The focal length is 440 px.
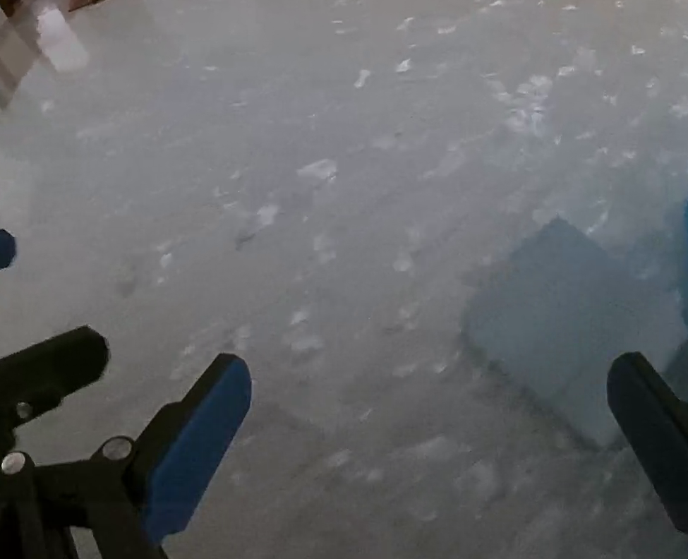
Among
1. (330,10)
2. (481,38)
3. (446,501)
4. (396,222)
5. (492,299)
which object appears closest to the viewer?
(446,501)

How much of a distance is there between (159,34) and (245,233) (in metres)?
0.231

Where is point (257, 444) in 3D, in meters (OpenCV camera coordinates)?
(-0.039, 0.071, 0.175)

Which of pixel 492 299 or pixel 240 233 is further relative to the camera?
pixel 240 233

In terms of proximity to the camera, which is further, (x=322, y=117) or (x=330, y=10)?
(x=330, y=10)

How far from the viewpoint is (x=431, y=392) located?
0.545 ft

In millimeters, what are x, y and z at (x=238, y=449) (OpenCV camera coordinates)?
(-48, 74, 176)

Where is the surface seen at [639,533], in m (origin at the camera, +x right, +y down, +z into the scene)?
(0.111, 0.110, 0.123)

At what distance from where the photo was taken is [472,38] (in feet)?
0.746

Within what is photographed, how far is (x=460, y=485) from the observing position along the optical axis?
5.94 inches

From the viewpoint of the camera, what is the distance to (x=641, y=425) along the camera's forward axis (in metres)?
0.077

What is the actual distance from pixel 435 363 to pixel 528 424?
4.5 cm

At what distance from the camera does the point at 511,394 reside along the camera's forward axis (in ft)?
0.519

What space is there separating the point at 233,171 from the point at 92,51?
0.261 meters

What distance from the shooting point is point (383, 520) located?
0.153 meters

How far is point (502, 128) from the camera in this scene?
0.200 metres

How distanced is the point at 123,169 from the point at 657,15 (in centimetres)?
38.9

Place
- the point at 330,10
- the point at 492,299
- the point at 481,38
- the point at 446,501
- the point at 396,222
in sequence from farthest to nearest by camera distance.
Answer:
the point at 330,10 > the point at 481,38 > the point at 396,222 > the point at 492,299 > the point at 446,501

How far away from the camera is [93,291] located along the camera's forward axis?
22.3cm

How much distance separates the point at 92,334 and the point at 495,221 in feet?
0.546

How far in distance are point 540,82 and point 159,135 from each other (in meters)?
0.237

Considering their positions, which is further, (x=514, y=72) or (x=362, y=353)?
(x=514, y=72)

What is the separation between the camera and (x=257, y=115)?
23.8 centimetres
